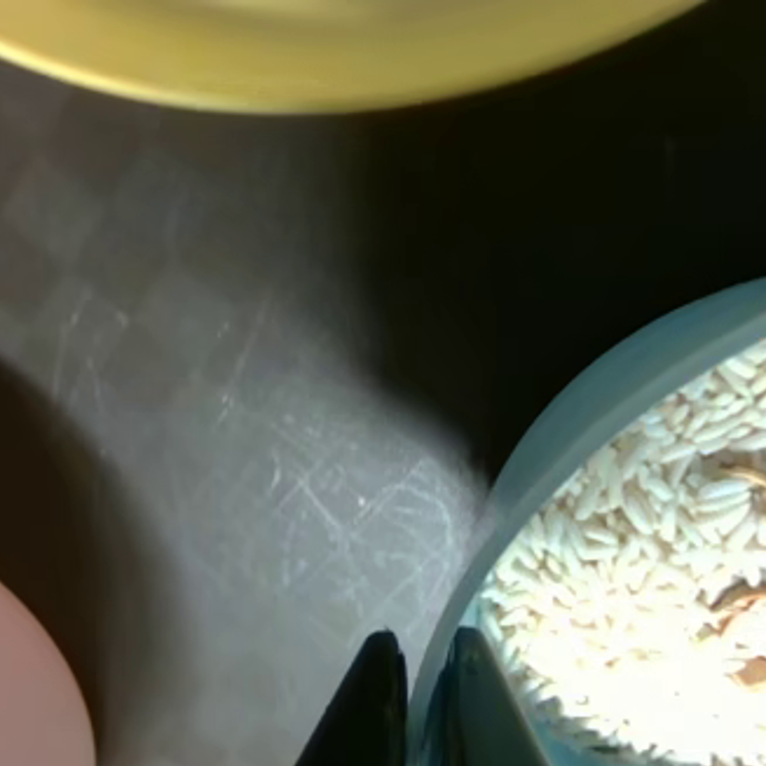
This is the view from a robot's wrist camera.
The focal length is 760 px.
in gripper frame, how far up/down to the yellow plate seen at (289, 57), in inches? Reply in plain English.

You'd move 2.9 inches up.

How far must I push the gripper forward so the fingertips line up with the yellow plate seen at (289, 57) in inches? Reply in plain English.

I'd say 1.4 inches.

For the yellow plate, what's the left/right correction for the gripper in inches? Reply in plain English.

0.6 inches to the left, approximately.

